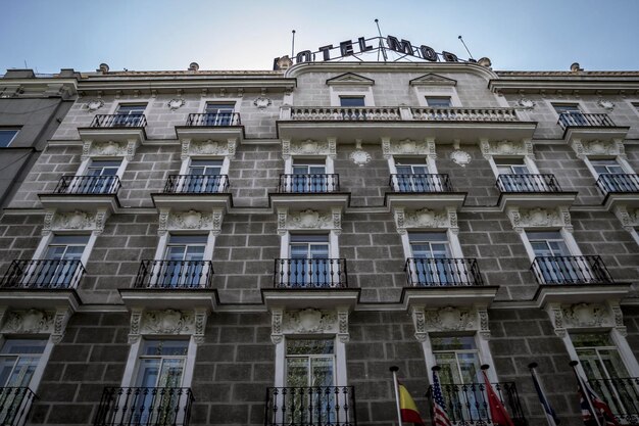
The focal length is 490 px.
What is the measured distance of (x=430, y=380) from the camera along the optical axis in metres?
13.3

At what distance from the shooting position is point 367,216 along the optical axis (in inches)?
693

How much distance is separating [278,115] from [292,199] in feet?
19.8

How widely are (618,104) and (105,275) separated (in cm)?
2367

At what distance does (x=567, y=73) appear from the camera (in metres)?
24.6

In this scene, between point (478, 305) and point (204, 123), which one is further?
point (204, 123)

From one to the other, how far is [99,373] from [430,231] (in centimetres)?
1136

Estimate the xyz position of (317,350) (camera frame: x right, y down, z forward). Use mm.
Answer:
(-45, 4037, 14305)

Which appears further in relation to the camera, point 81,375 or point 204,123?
point 204,123

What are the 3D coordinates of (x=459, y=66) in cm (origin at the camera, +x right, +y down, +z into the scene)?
(702, -731, 2444)

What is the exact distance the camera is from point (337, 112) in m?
21.2

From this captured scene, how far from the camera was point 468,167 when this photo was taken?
19.6 metres

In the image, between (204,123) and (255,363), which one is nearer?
(255,363)

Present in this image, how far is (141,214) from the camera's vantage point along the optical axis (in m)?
17.6

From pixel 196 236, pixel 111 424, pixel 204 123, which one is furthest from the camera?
pixel 204 123

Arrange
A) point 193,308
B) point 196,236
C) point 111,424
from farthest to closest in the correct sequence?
point 196,236, point 193,308, point 111,424

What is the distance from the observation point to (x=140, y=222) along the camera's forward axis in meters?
17.4

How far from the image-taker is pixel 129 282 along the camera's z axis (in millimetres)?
15555

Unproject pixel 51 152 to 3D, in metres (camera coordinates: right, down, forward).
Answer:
(-11.02, -2.48, 20.08)

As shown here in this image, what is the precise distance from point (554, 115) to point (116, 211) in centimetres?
1923

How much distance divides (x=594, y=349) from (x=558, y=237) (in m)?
4.38

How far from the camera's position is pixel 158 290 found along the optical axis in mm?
14273

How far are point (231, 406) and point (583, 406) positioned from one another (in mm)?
8864
